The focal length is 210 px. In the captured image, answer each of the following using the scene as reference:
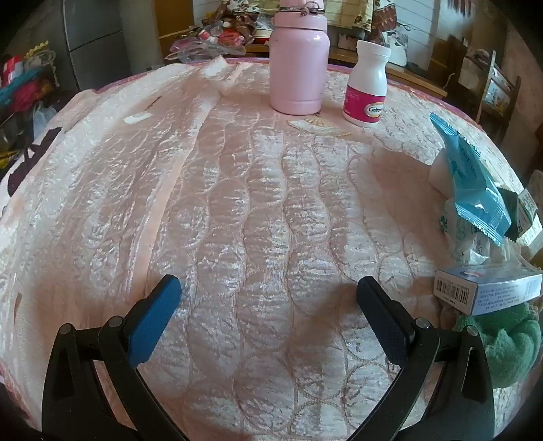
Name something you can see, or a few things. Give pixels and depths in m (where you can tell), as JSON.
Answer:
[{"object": "pink quilted bed", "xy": [238, 204], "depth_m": 0.136}, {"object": "white pill bottle", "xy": [366, 87], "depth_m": 0.171}, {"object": "green cloth", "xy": [502, 346]}, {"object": "small barcoded box", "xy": [489, 288]}, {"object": "pink bottle", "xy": [298, 64], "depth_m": 0.165}, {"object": "blue wrapper", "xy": [471, 176]}]

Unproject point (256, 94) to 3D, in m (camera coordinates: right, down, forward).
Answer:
(-0.017, -0.176, 0.252)

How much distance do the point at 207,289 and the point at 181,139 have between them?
0.505ft

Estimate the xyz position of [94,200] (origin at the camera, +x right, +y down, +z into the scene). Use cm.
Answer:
(-15.6, -1.9, 13.9)

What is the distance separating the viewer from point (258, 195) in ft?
0.462

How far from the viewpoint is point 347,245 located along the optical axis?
119mm

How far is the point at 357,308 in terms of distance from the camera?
0.097 meters

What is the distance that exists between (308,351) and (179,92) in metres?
0.381

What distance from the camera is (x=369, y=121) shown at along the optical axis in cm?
20.1

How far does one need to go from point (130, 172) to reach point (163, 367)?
0.163m

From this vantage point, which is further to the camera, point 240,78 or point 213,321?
point 240,78

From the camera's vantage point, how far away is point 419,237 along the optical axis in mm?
121

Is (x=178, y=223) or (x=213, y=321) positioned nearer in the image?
(x=213, y=321)

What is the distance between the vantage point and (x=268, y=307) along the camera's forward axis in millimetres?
98

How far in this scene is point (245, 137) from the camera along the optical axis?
0.183 meters

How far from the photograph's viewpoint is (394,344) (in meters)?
0.058

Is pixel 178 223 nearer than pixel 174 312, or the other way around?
pixel 174 312

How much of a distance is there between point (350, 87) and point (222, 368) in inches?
10.57
